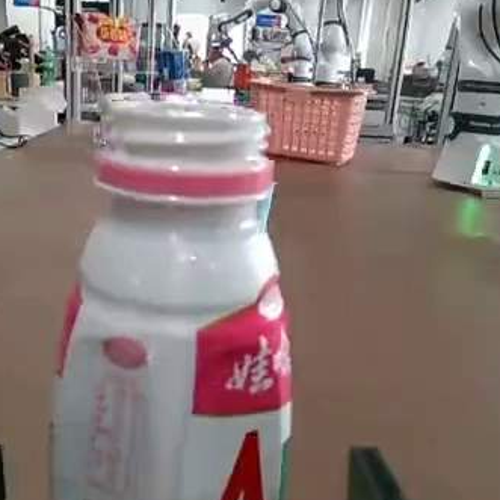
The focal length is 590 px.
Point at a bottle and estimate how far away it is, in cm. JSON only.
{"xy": [171, 393], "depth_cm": 12.2}
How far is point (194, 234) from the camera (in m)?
0.12
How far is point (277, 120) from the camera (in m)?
1.40
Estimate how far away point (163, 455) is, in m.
0.12
